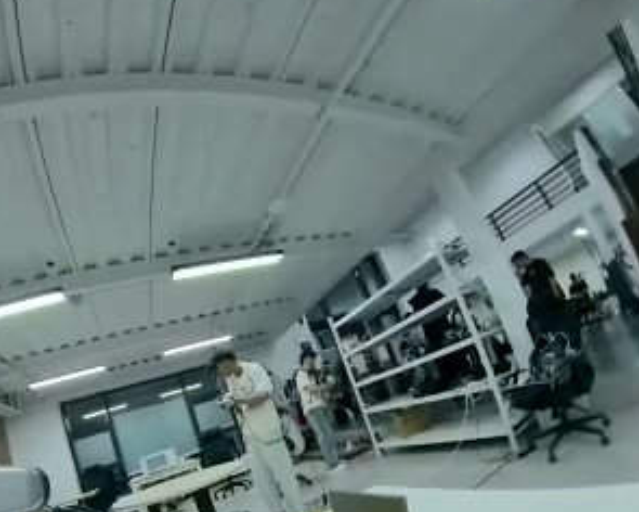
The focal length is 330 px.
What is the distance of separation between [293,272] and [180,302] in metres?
1.695

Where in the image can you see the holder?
[369,510]

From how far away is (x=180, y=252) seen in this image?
337.3cm

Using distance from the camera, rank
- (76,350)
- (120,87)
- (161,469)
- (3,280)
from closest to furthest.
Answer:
(120,87), (3,280), (161,469), (76,350)

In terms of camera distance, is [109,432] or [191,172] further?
[109,432]

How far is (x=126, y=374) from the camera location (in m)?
4.522

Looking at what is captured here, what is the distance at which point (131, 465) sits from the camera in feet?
12.360

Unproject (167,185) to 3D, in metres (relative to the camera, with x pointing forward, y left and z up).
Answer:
(2.532, 1.182, 0.611)

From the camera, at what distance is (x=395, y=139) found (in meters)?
3.156

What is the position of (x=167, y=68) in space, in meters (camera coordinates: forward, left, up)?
(1.751, 0.807, 1.118)

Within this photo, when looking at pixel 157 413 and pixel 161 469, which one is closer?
pixel 161 469

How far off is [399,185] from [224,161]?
2110 millimetres

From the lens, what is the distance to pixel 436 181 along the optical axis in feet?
11.623

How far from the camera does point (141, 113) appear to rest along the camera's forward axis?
1.917 meters

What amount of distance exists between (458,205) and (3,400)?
7.311 metres

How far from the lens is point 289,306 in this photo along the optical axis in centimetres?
528.0

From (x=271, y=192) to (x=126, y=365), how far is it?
384.6 cm

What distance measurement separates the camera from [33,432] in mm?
3686
